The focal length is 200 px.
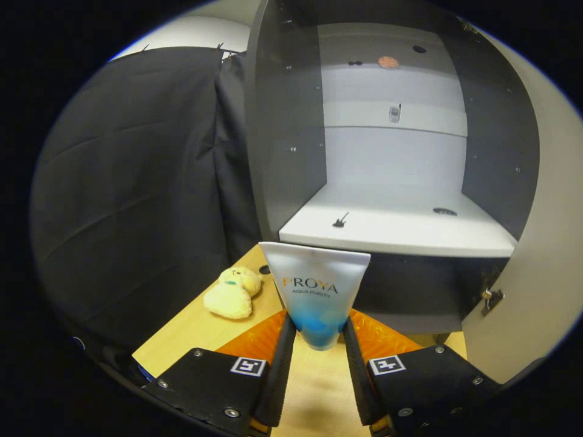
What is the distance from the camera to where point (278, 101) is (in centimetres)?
22.5

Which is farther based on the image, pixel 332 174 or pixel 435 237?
pixel 332 174

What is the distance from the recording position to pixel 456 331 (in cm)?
19.9

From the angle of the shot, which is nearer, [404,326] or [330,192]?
[404,326]

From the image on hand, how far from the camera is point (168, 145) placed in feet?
2.233

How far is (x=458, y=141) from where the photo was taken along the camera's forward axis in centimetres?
30.1

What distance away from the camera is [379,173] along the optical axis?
426 millimetres

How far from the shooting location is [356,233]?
23.7 cm

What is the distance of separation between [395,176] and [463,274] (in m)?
0.301

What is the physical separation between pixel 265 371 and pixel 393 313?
12.60 inches

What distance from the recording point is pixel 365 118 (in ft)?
1.256

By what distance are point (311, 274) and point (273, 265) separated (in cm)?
1.9

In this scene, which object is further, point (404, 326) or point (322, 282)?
point (404, 326)

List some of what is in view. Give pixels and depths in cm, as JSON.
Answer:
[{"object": "bare cabinet", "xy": [395, 224], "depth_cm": 24.6}, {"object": "wooden table", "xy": [195, 331], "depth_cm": 40.7}]

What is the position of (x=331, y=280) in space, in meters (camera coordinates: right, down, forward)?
(0.019, 0.034, 0.089)

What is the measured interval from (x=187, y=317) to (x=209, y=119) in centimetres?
93.6

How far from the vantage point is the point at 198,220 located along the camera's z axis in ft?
2.797

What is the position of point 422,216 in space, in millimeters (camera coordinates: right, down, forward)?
(198, -6, 257)
